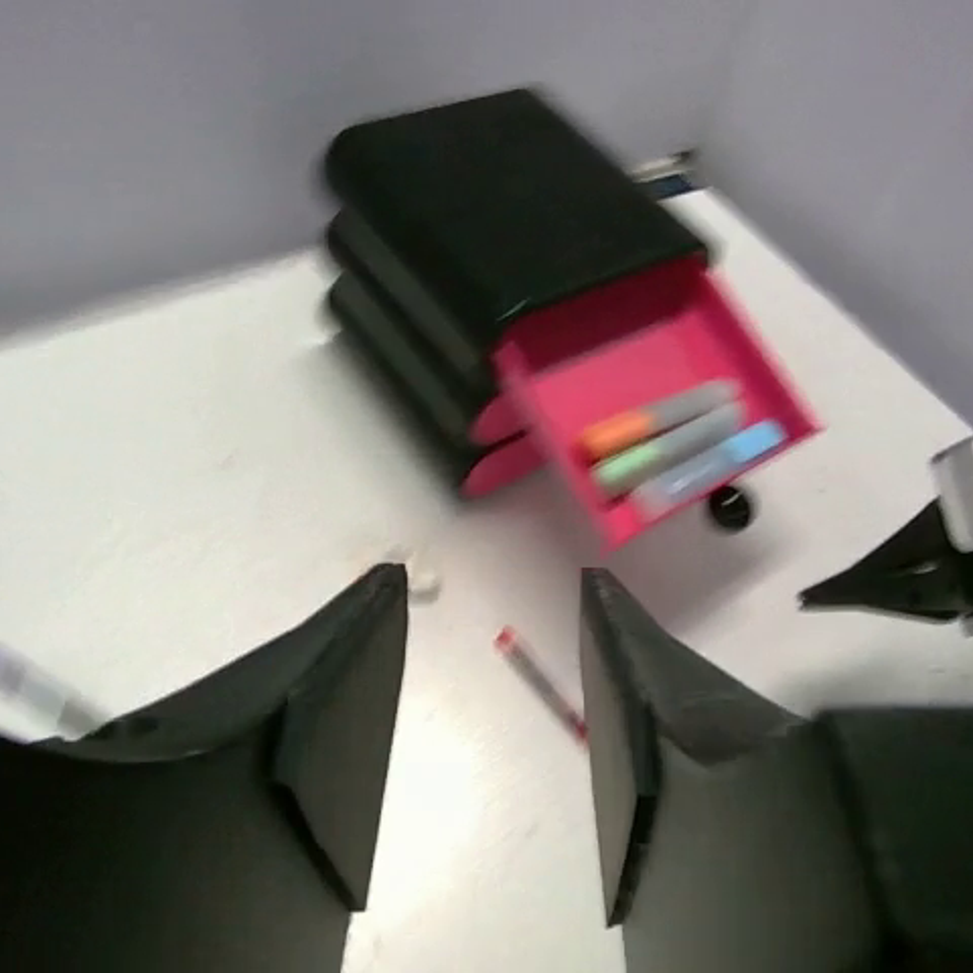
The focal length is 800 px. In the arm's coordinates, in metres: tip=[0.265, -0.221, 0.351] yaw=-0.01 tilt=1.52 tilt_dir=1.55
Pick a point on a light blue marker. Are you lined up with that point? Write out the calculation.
Light blue marker: at (694, 477)
Spot straight below the gripper: (386, 901)
Offset right in the picture ≈ 0.152 m
Offset up in the picture ≈ 0.216 m
Picture right, in the arm's axes = (cos(yaw), sin(yaw)) = (cos(-0.01), sin(-0.01)) = (1.000, -0.010)
Picture up, in the arm's axes = (-sin(yaw), cos(yaw)) = (0.010, 1.000)
Move = offset right × picture right + offset up × picture up = 0.152 × (1.000, -0.010) + 0.216 × (0.010, 1.000) = (0.154, 0.214) m
Target = tip + move = (0.265, -0.221) + (0.154, 0.214) = (0.419, -0.007) m
Length of the move = √(0.154² + 0.214²) = 0.264 m
Lined up (within 0.02 m)? 0.264 ≥ 0.02, so no
